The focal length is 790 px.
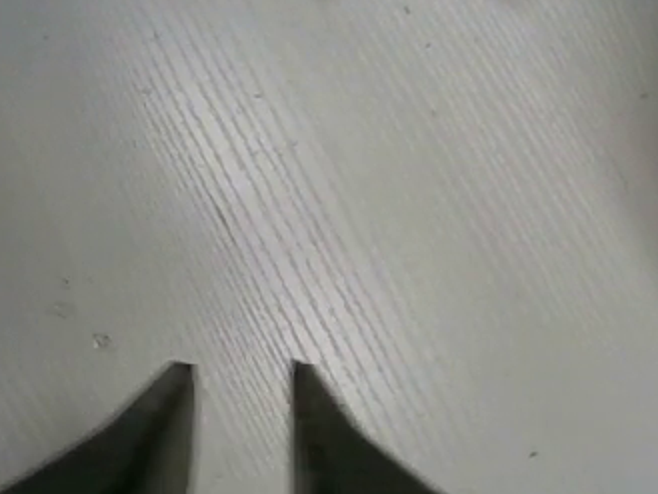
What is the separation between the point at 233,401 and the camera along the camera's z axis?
230 millimetres

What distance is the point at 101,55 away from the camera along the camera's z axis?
24.2cm

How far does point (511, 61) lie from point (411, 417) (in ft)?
0.416

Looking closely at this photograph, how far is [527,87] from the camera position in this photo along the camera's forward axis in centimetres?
27.7

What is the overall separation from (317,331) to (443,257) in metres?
0.049

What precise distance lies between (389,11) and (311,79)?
38mm

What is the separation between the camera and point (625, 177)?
279mm

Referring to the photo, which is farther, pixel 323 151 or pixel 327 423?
pixel 323 151

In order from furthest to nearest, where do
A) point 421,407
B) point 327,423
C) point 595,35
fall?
point 595,35, point 421,407, point 327,423

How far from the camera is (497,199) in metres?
0.265

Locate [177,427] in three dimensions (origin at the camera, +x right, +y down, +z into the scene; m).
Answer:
(-0.025, 0.029, 0.125)

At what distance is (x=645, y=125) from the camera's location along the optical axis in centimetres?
28.6

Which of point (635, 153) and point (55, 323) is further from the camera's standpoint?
point (635, 153)

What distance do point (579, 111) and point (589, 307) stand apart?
6.8 cm

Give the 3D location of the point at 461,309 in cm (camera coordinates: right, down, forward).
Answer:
(4.2, 2.0, 25.4)

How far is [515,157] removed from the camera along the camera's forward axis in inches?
10.64

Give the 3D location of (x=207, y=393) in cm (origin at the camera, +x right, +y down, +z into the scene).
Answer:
(-3.6, 4.3, 22.9)

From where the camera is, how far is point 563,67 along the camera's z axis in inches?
11.11

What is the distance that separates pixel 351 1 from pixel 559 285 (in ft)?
0.384

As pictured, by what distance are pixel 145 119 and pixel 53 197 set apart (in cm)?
3.7

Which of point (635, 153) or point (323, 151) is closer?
point (323, 151)

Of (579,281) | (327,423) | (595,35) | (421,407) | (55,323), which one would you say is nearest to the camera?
(327,423)

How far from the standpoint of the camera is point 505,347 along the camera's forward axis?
25.5 cm
